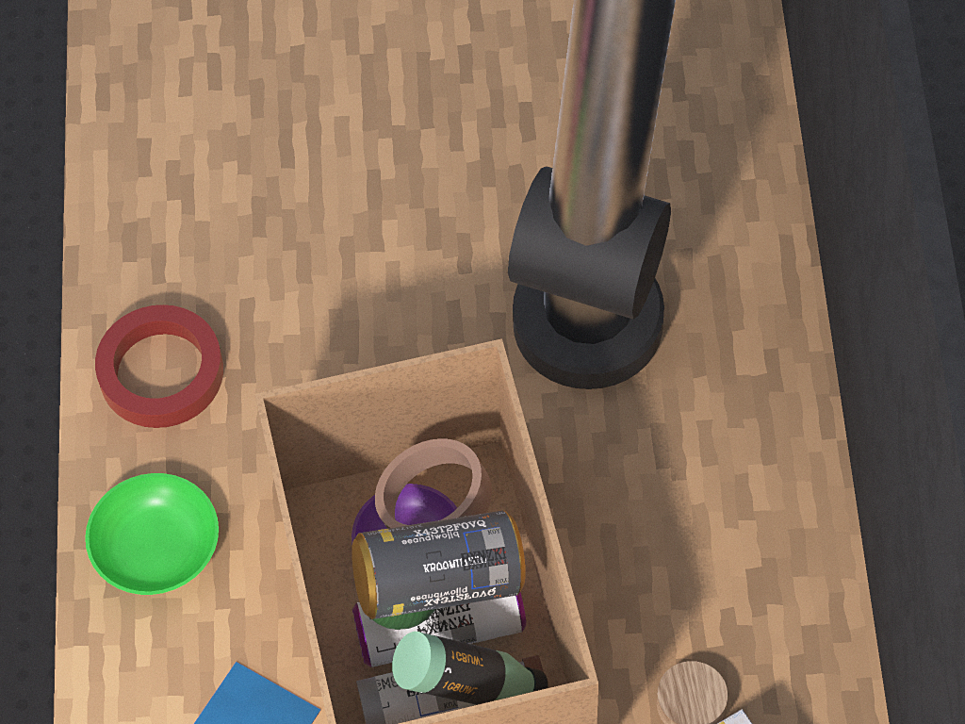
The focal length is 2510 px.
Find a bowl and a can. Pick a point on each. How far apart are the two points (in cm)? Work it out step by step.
Bowl: pixel (152, 534), depth ≈ 209.9 cm
Can: pixel (438, 564), depth ≈ 188.7 cm
Offset across the image ≈ 24.3 cm
Depth offset = 209.9 − 188.7 = 21.2 cm
Straight-line distance = √(offset across the image² + depth offset²) = √(24.3² + 21.2²) = 32.2 cm
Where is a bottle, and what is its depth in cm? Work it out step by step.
Pixel: (461, 670)
Opposite edges: (464, 701), (476, 646)
Apparent size = √((476 − 464)² + (701 − 646)²) = 56 px
Actual size ≈ 4.3 cm
Depth = focal length × actual size / apparent size = 2510 × 4.3 / 56 = 192.7 cm
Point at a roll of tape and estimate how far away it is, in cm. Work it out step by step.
Pixel: (145, 328)
Opposite edges: (98, 381), (220, 351)
Apparent size = √((220 − 98)² + (381 − 351)²) = 126 px
Actual size ≈ 10.7 cm
Depth = focal length × actual size / apparent size = 2510 × 10.7 / 126 = 213.2 cm
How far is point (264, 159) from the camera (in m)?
2.280
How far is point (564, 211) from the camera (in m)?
2.008
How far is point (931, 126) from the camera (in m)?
3.378
